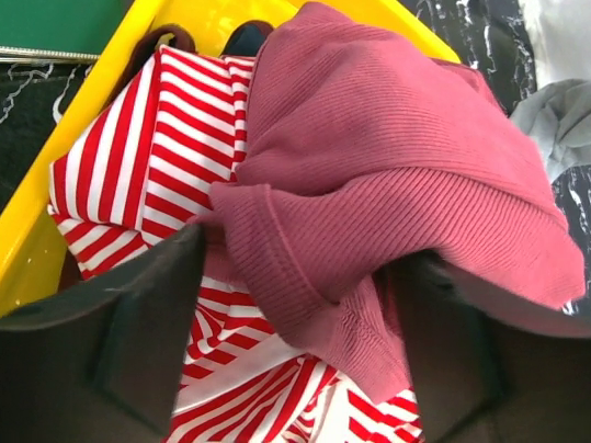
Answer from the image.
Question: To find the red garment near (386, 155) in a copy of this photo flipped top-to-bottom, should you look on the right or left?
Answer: Right.

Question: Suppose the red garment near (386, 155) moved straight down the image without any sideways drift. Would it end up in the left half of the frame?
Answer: No.

